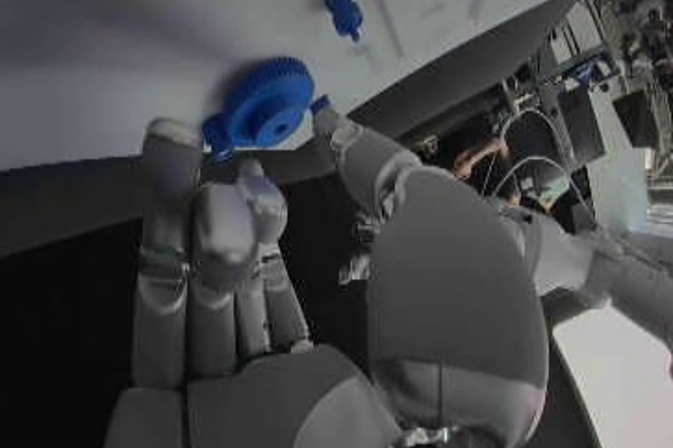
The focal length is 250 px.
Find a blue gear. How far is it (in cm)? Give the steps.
Position in the image: (273, 99)
Edges: (214, 158), (305, 68)
Apparent size = sqrt((305 - 214)^2 + (158 - 68)^2) = 128 px
Physical size ≈ 7.5 cm
Distance from the camera = focal length * physical size / apparent size = 250 * 7.5 / 128 = 14.6 cm
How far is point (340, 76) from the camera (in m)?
0.184
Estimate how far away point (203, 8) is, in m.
0.078
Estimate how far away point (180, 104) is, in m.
0.125
